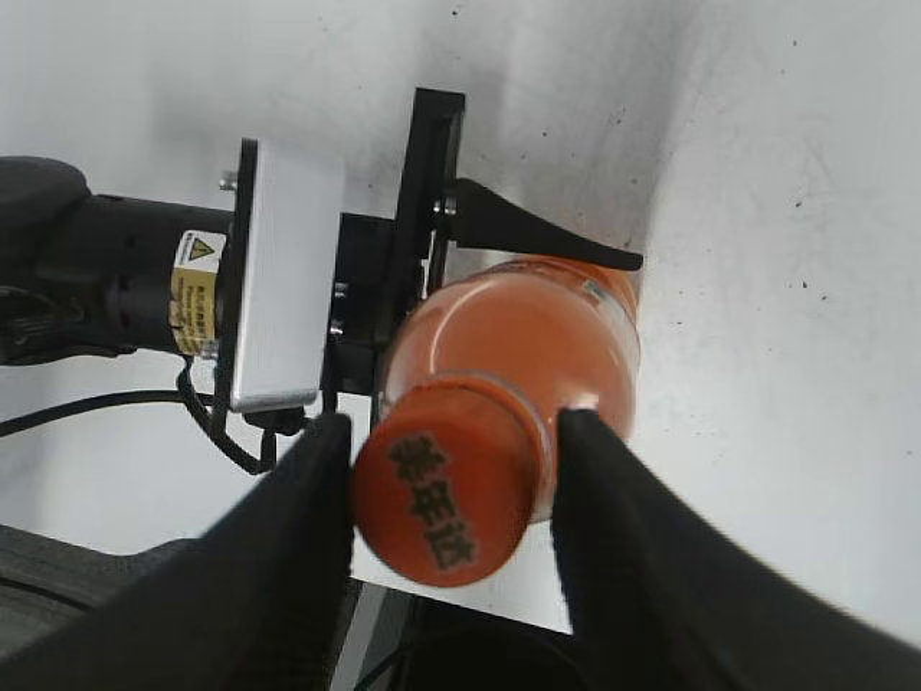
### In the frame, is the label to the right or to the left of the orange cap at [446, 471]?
Left

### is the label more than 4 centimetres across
No

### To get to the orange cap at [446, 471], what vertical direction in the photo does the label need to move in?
Down

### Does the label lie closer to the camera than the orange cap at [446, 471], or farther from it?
Farther

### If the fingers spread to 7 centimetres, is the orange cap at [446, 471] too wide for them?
No

